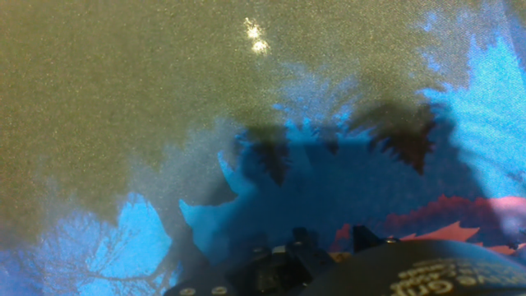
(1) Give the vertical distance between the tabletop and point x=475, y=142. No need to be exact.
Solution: Measured up from the tabletop, point x=475, y=142 is at 0 millimeters.
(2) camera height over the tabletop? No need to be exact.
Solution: The camera is 228 millimeters above the tabletop.
